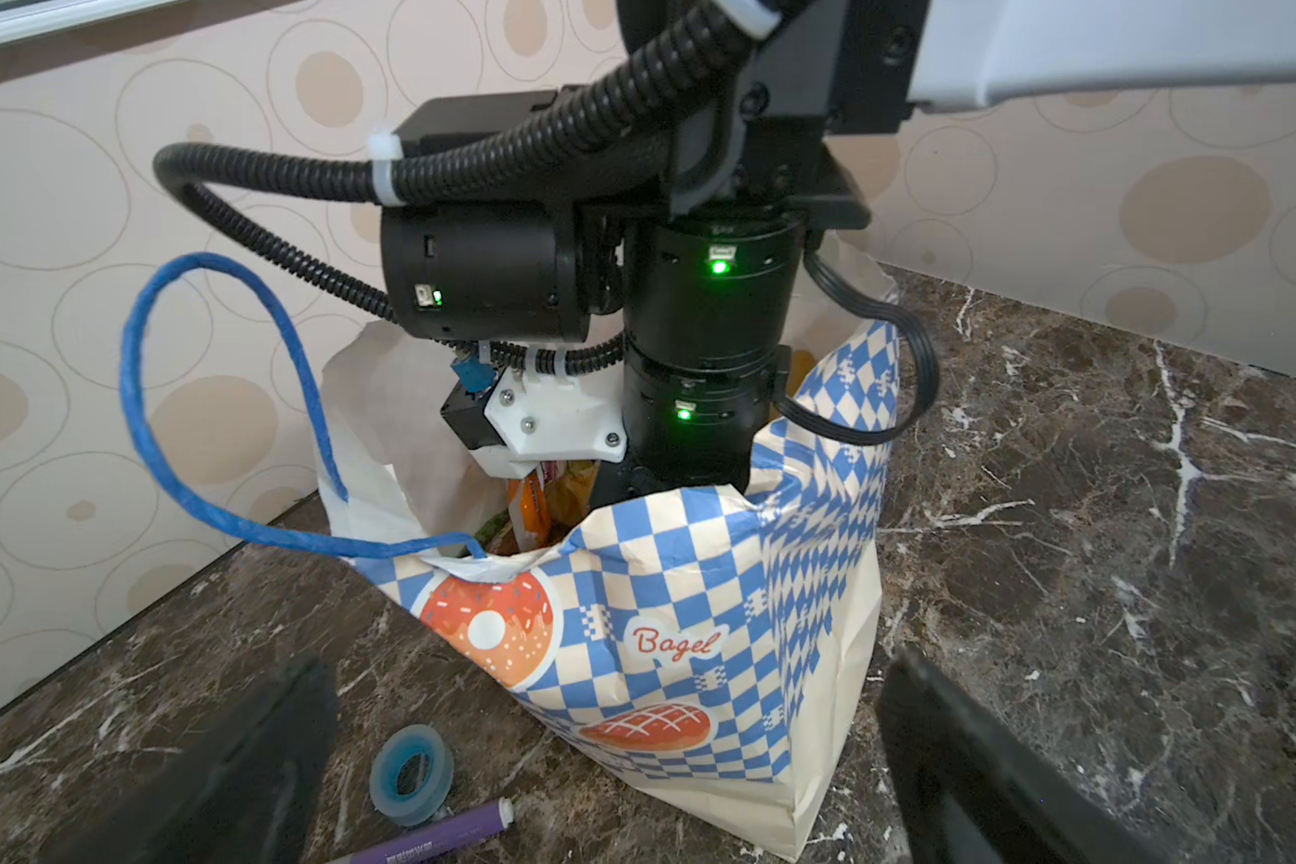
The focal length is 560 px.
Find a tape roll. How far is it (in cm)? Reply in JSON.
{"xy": [412, 768], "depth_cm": 37.8}
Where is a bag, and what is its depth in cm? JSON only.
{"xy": [679, 636], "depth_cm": 19.0}
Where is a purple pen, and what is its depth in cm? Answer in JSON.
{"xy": [479, 824], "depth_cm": 33.8}
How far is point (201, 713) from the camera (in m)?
0.43
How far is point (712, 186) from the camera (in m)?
0.13
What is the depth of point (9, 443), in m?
0.43
